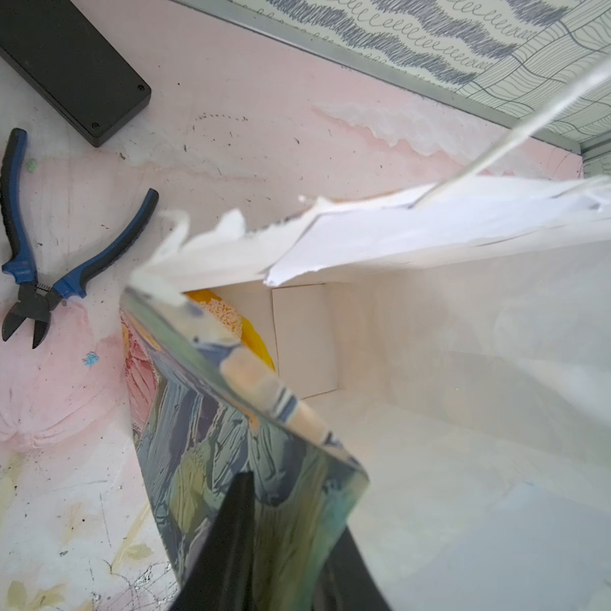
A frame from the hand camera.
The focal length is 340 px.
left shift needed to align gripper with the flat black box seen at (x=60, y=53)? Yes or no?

yes

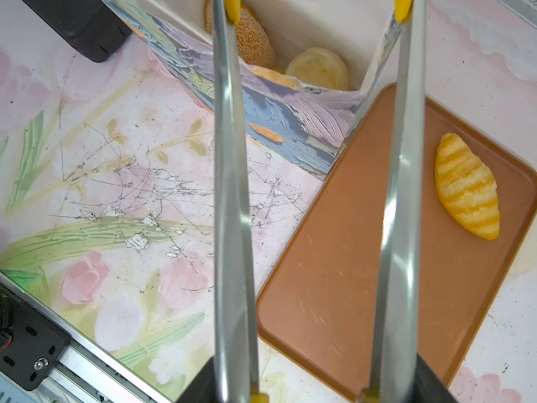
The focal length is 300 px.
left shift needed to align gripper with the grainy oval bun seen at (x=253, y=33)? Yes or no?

yes

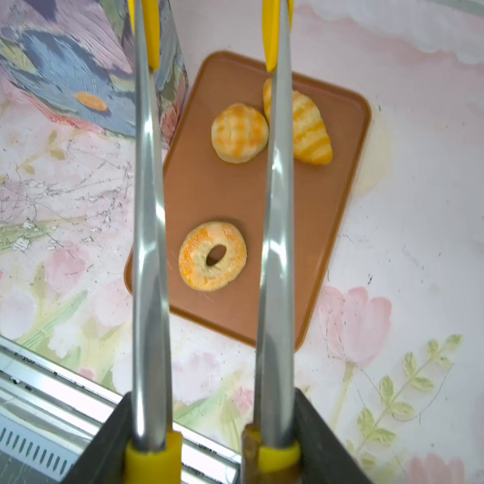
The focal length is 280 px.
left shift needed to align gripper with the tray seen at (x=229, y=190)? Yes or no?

no

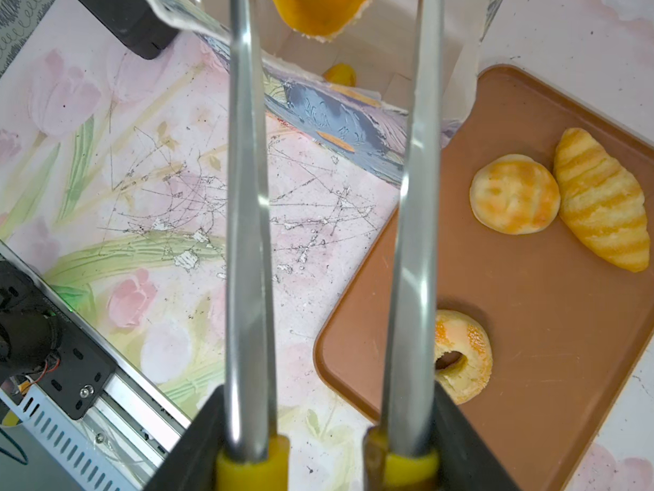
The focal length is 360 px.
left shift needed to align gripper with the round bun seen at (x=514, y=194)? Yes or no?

no

